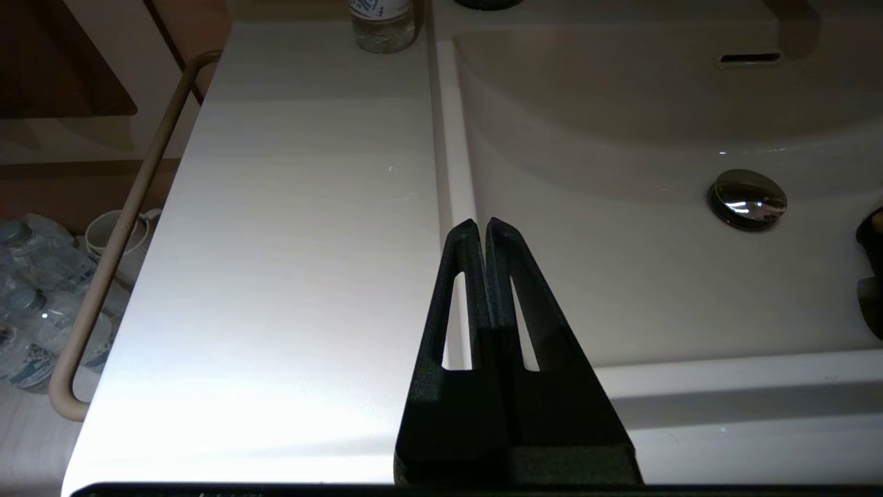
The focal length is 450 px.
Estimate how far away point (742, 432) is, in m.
0.26
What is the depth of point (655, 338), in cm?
35.9
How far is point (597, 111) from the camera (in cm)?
46.4
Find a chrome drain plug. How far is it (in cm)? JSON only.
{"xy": [746, 197], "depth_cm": 44.4}
